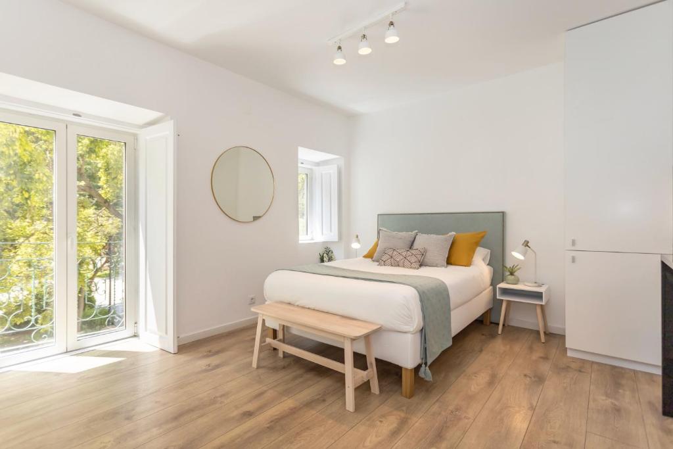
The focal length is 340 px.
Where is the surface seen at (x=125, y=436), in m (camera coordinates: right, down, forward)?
(-1.13, 1.13, 1.81)

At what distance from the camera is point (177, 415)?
6.63 ft

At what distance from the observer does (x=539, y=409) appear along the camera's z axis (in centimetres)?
206

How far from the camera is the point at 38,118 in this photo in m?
2.80

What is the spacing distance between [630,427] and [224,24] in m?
3.87

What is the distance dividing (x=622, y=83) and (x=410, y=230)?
252 centimetres

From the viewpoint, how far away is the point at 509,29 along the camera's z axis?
287cm

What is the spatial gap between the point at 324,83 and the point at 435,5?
5.45 ft

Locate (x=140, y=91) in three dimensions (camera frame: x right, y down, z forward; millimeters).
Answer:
(-1709, -1157, 2957)

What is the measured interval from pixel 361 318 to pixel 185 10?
105 inches

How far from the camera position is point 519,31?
2900 mm

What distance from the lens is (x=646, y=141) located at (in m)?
2.56

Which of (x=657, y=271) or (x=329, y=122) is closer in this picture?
(x=657, y=271)

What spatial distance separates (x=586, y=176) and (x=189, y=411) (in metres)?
3.39

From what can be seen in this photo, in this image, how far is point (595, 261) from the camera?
274 cm

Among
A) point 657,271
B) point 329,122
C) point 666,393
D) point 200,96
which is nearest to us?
point 666,393

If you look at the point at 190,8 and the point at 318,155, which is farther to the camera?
the point at 318,155

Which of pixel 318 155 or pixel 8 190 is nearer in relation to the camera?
pixel 8 190

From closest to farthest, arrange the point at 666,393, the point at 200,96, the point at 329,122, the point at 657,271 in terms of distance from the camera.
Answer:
1. the point at 666,393
2. the point at 657,271
3. the point at 200,96
4. the point at 329,122

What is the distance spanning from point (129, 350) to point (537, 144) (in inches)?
178

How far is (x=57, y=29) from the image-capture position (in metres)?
2.49

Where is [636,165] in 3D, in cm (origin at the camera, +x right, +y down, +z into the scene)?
(229, -45, 259)

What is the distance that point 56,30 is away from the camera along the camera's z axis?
2480mm
